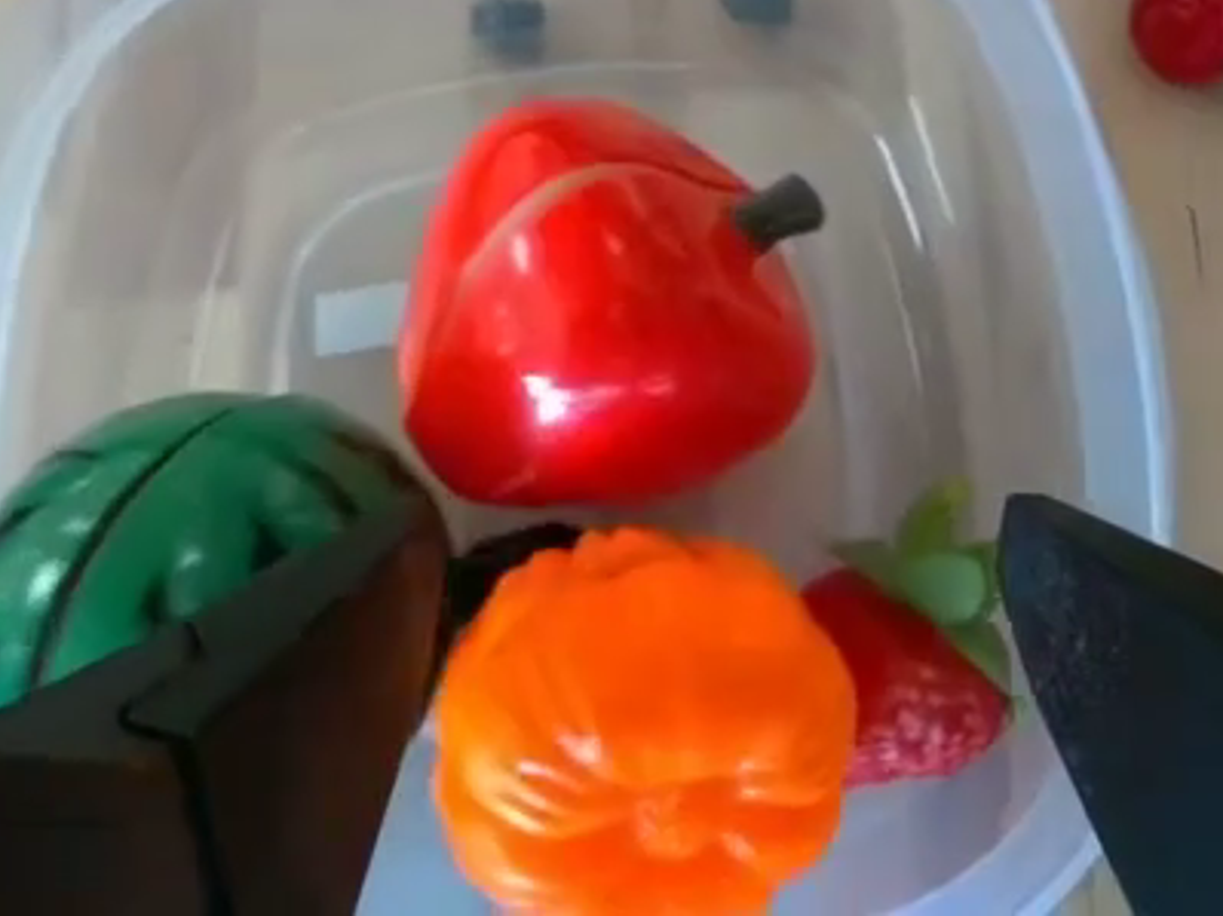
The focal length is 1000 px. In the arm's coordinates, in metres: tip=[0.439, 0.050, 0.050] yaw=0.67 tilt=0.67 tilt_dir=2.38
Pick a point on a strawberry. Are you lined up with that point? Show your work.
Strawberry: at (921, 675)
Going straight down, the gripper lands at: (744, 548)
Offset right in the picture ≈ 0.023 m
Offset up in the picture ≈ -0.013 m
Picture right, in the arm's axes = (cos(yaw), sin(yaw)) = (cos(0.67), sin(0.67)) = (0.784, 0.621)
Picture up, in the arm's axes = (-sin(yaw), cos(yaw)) = (-0.621, 0.784)
Move = offset right × picture right + offset up × picture up = 0.023 × (0.784, 0.621) + (-0.013) × (-0.621, 0.784) = (0.026, 0.004) m
Target = tip + move = (0.439, 0.050) + (0.026, 0.004) = (0.465, 0.054) m
Distance to move = √(0.026² + 0.004²) = 0.026 m
Lined up (within 0.02 m)? 0.026 ≥ 0.02, so no
